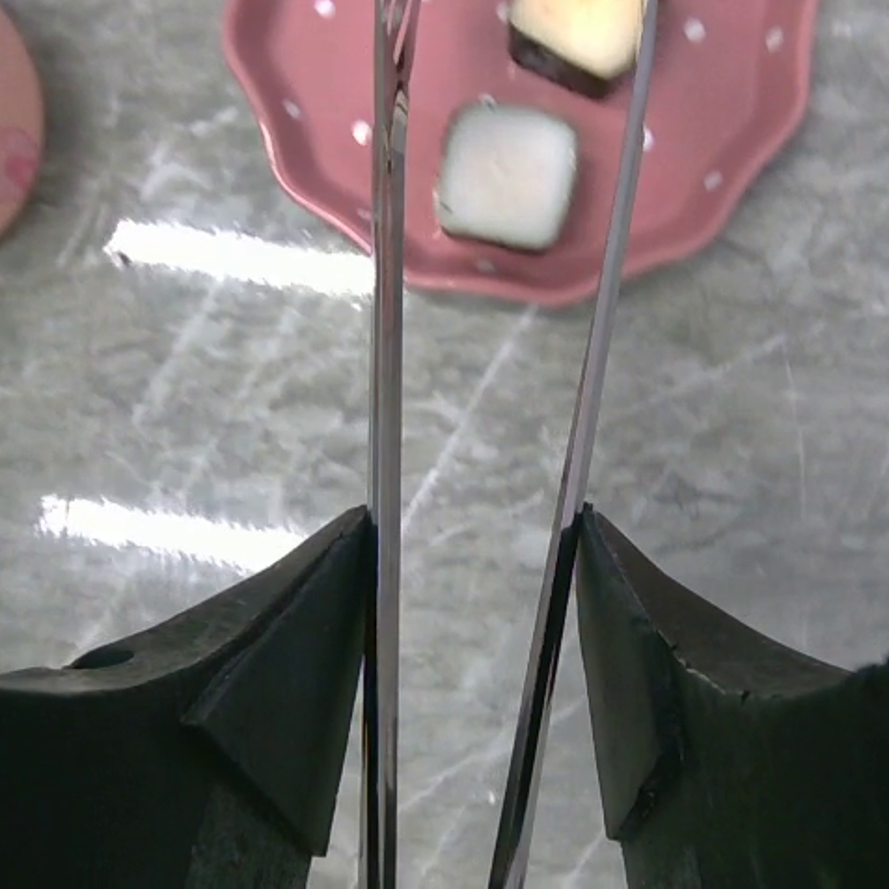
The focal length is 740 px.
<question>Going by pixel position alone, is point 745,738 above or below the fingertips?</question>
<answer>below</answer>
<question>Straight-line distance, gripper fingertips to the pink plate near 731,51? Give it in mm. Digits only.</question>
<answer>204</answer>
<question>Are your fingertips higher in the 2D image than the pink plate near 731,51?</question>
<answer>no</answer>
